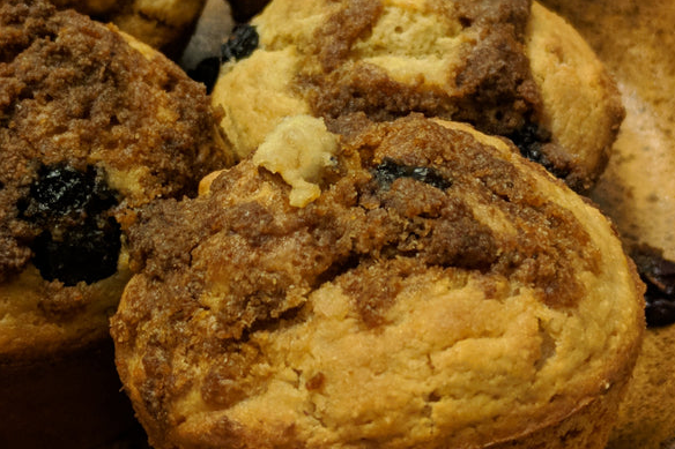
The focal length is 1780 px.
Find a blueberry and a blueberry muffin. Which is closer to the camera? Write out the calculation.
Blueberry: at (73, 225), depth ≈ 27.4 cm
Blueberry muffin: at (377, 356), depth ≈ 23.9 cm
Depths: 23.9 < 27.4
Answer: blueberry muffin
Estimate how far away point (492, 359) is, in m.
0.238
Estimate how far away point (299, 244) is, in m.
0.251
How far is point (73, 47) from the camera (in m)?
0.295
